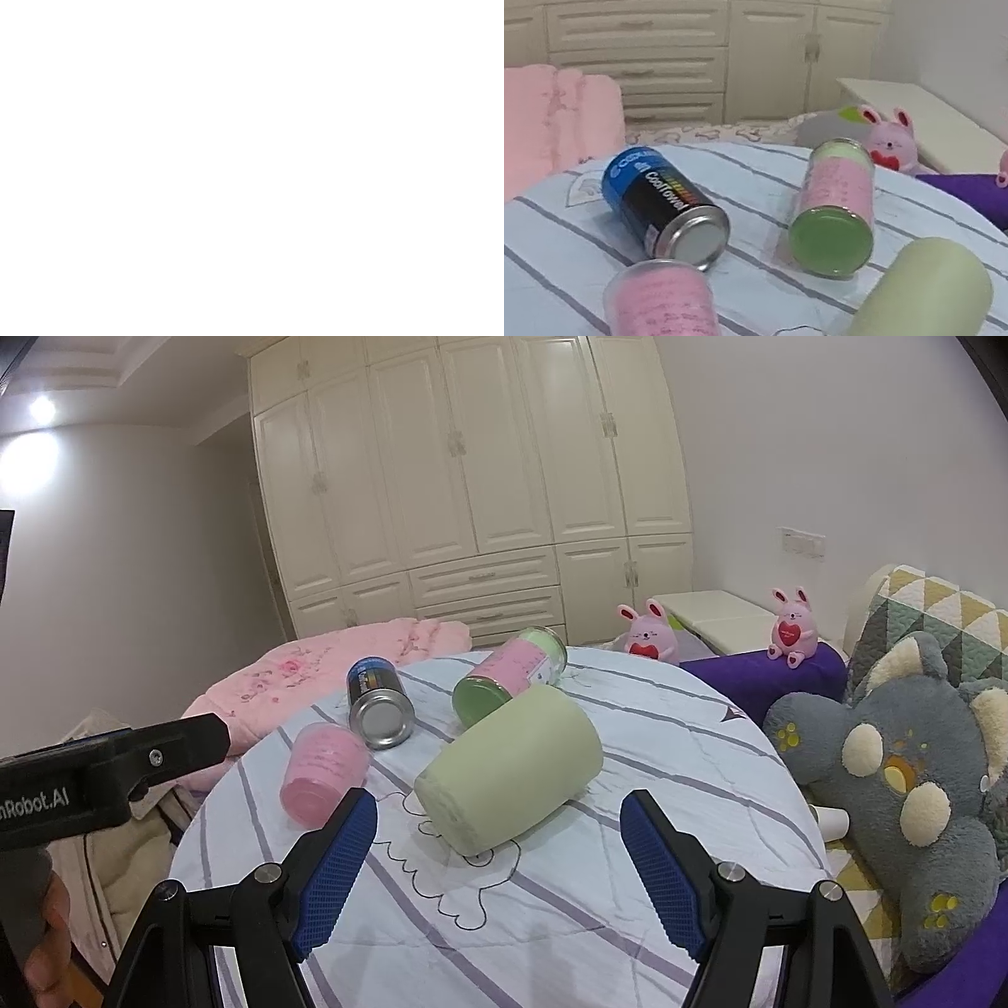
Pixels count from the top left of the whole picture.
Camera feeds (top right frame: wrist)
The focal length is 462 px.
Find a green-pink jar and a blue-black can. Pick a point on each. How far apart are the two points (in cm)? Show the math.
Green-pink jar: pixel (835, 207), depth ≈ 32.2 cm
Blue-black can: pixel (663, 207), depth ≈ 32.3 cm
Gap in the image plane ≈ 12.2 cm
Depth gap = 32.3 - 32.2 = 0.1 cm
Distance = √(gap in the image plane² + depth gap²) = √(12.2² + 0.1²) = 12.2 cm
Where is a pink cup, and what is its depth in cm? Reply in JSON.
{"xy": [667, 331], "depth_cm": 23.2}
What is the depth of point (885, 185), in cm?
47.5
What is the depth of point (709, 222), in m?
0.324
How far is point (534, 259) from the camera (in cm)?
35.2
